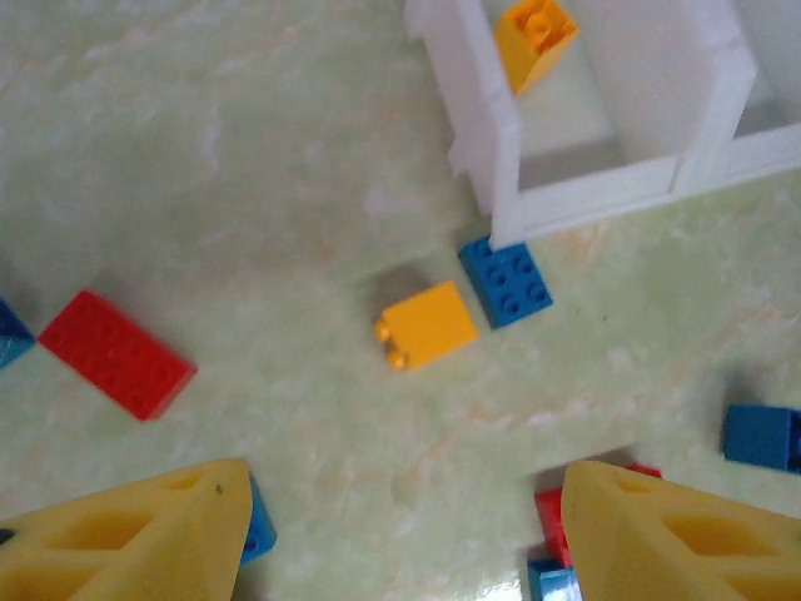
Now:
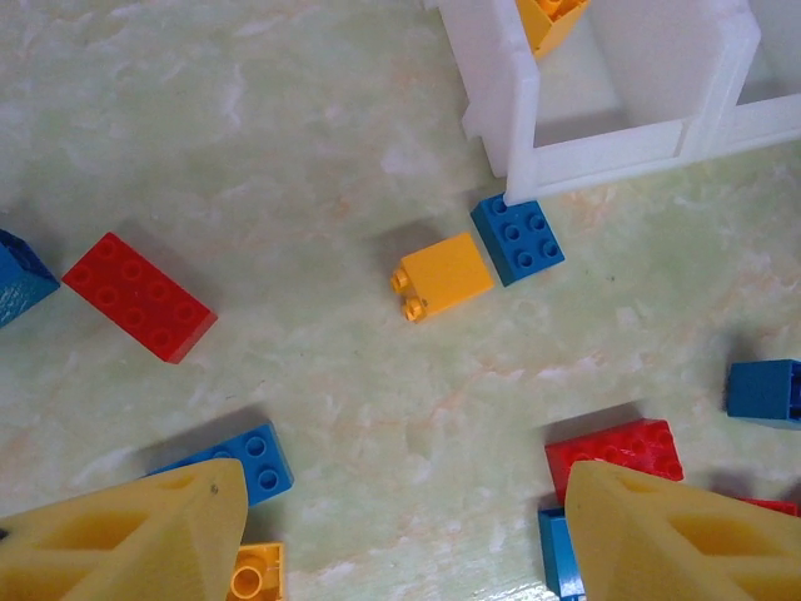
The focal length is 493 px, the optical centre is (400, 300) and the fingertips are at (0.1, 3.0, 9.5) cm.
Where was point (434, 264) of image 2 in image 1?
[417, 316]
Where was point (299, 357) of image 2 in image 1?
[282, 409]
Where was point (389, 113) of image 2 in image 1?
[372, 150]
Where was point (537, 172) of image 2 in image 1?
[523, 215]
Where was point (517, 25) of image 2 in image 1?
[496, 72]
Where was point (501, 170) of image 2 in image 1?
[487, 211]
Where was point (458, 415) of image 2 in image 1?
[445, 464]
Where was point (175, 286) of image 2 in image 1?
[152, 343]
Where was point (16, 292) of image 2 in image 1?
out of view
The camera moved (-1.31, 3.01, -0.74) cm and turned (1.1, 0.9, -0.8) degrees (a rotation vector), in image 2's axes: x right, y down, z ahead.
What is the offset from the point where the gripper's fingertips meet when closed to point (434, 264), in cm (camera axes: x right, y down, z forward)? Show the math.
Match in image 1: (417, 316)
Lens distortion: small
With the camera's turn undone = (417, 316) rotated by (-1.1, -0.9, 0.8) degrees = (409, 326)
Shift in y = 326 - 264 = 62 px
Pixels from centre = 326 - 300 = 26 px
Depth = (focal length * move down - pixels from centre * move ahead) / shift = (493 * 3.01 - 26 * (-0.74)) / 62 = (1483.93 - (-19.24)) / 62 = 1503.17 / 62 = 24.2 cm
Right of the camera = (x - centre x) * depth / focal length = (434 - 400) * 24.2 / 493 = 1.7 cm
Down from the camera = (y - centre y) * depth / focal length = (264 - 300) * 24.2 / 493 = -1.8 cm
From the fingertips = (right, down, depth) - fingertips = (1.7, -1.8, 24.2) - (0.1, 3.0, 9.5) = (1.6, -4.8, 14.7) cm
Would the fingertips close on that exact spot? no
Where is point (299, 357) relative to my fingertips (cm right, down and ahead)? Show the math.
Match in image 1: (282, 409)
Lens distortion: small
With the camera's turn undone = (282, 409) rotated by (-1.1, -0.9, 0.8) degrees = (272, 418)
Shift in y = 418 - 357 = 61 px
Pixels from centre = 418 - 300 = 118 px
Depth = (focal length * move down - pixels from centre * move ahead) / shift = (493 * 3.01 - 118 * (-0.74)) / 61 = (1483.93 - (-87.32)) / 61 = 1571.25 / 61 = 25.8 cm
Right of the camera = (x - centre x) * depth / focal length = (299 - 400) * 25.8 / 493 = -5.3 cm
Down from the camera = (y - centre y) * depth / focal length = (357 - 300) * 25.8 / 493 = 3.0 cm
From the fingertips = (right, down, depth) - fingertips = (-5.3, 3.0, 25.8) - (0.1, 3.0, 9.5) = (-5.4, 0.0, 16.3) cm
Would the fingertips close on that exact spot? no
